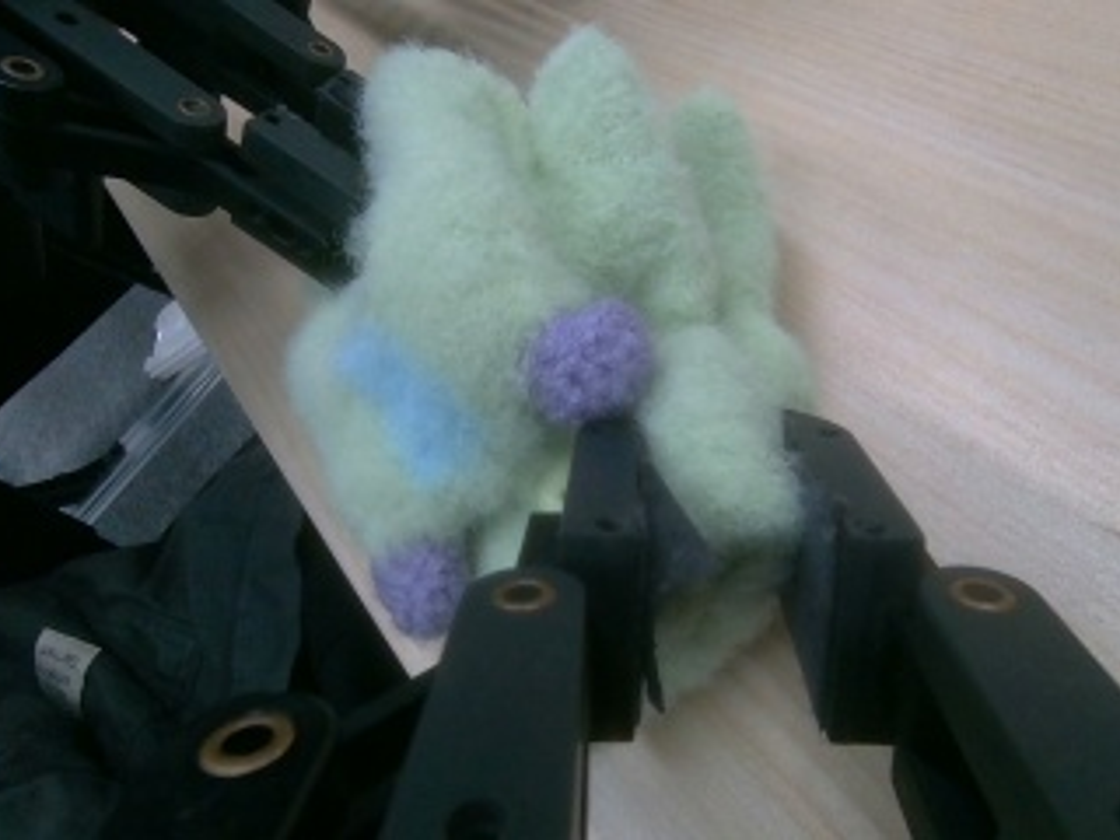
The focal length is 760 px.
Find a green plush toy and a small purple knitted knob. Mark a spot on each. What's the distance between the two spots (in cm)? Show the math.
Green plush toy: at (551, 306), depth ≈ 8.6 cm
Small purple knitted knob: at (589, 369), depth ≈ 8.4 cm
Gap across the image ≈ 0.9 cm
Depth gap = 8.6 - 8.4 = 0.2 cm
Distance = sqrt(gap across the image^2 + depth gap^2) = sqrt(0.9^2 + 0.2^2) = 0.9 cm
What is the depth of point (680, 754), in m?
0.118
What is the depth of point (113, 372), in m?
1.383
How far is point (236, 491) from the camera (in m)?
0.312
